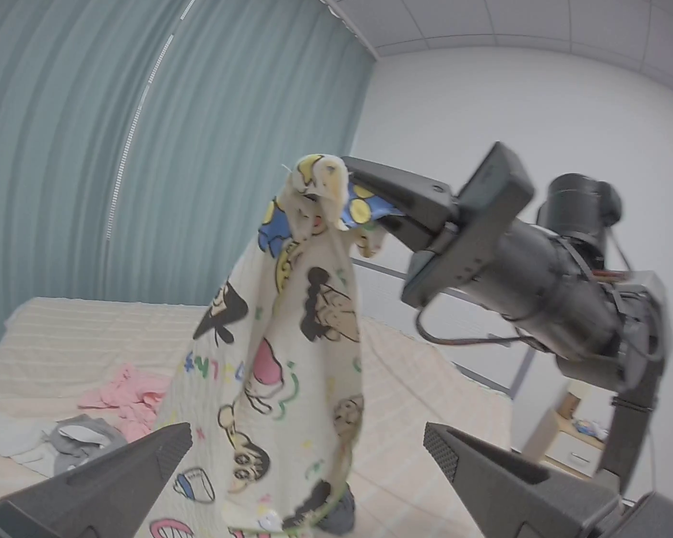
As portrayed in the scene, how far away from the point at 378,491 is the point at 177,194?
1.56 m

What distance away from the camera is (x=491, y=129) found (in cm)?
149.5

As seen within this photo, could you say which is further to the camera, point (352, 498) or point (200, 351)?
point (352, 498)

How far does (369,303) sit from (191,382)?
180.6 cm

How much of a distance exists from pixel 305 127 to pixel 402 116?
82.6 centimetres

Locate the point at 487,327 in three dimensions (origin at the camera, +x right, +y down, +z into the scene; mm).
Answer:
(908, 319, 1345)

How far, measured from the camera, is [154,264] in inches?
46.71

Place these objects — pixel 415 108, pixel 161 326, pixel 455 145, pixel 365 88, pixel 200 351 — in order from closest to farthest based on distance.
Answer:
pixel 200 351
pixel 161 326
pixel 455 145
pixel 415 108
pixel 365 88

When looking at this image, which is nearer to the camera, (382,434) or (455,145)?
(382,434)

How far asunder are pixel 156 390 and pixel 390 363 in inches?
39.66

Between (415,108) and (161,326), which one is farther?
(415,108)

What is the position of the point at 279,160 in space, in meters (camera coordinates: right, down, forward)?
(-0.390, -0.779, 1.687)

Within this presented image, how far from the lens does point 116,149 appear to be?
2.879 feet

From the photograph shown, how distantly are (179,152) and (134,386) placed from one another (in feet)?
4.09

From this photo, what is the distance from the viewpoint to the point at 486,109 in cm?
152.2

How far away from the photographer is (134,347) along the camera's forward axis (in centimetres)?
60.3

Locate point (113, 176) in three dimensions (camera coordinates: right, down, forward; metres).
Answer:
(-1.057, -0.493, 0.902)

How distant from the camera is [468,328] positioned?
1409 mm

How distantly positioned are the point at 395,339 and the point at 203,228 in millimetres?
1306

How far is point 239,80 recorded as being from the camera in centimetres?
128.5

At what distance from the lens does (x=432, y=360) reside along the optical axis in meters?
1.20

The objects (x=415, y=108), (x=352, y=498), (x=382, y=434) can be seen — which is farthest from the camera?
(x=415, y=108)

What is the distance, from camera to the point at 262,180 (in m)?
1.63
